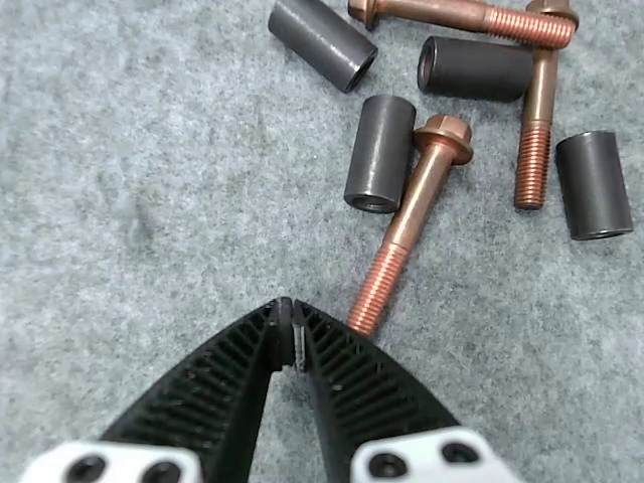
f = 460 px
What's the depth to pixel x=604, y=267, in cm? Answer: 16 cm
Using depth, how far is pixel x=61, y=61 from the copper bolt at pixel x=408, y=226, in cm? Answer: 13 cm
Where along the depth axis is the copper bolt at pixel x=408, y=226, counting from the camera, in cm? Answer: 14 cm
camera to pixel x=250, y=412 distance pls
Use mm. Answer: 99 mm
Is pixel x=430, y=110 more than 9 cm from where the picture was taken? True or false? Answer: true
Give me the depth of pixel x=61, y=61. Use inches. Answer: 6 in
